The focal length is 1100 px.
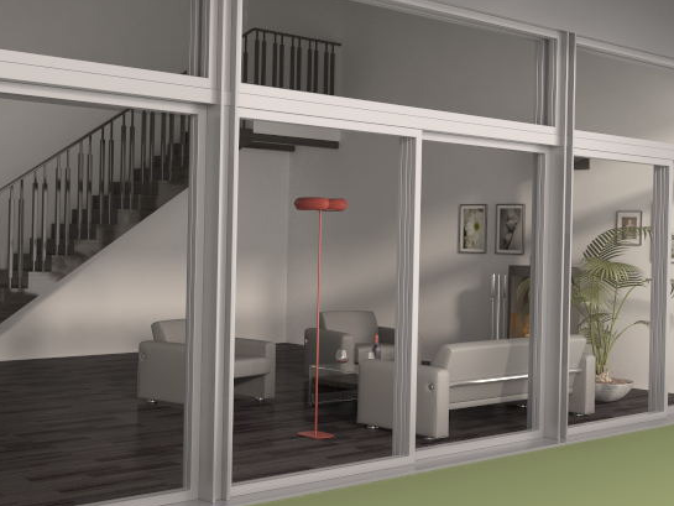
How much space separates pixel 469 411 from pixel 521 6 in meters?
3.64

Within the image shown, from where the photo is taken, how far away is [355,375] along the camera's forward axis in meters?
9.97

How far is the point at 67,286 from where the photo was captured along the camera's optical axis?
1299 centimetres

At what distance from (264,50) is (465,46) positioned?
8.29 ft

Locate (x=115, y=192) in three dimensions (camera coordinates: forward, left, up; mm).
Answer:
(13323, 2715, 744)

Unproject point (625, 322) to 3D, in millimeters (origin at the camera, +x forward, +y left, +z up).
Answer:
(11611, -3007, -722)

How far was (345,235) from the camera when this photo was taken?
575 inches

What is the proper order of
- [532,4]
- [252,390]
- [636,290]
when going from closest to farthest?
[532,4]
[252,390]
[636,290]

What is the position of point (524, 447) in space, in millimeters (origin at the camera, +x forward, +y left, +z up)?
(7962, -1348, -1395)

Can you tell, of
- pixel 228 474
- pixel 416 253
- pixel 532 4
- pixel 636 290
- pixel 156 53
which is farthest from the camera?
pixel 156 53

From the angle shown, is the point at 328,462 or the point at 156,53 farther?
the point at 156,53

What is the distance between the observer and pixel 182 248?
14.2m

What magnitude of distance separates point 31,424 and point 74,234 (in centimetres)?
439

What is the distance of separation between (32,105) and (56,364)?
3.02 meters

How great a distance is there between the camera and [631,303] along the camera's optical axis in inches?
455

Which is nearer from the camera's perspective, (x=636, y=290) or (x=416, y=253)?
(x=416, y=253)

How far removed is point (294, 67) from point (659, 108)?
569 cm

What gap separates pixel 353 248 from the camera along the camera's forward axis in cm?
1450

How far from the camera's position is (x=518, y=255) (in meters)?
12.6

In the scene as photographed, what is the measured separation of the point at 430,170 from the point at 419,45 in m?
1.58

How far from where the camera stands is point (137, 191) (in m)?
13.0

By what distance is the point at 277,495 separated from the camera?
246 inches

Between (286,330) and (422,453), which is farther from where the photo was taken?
(286,330)
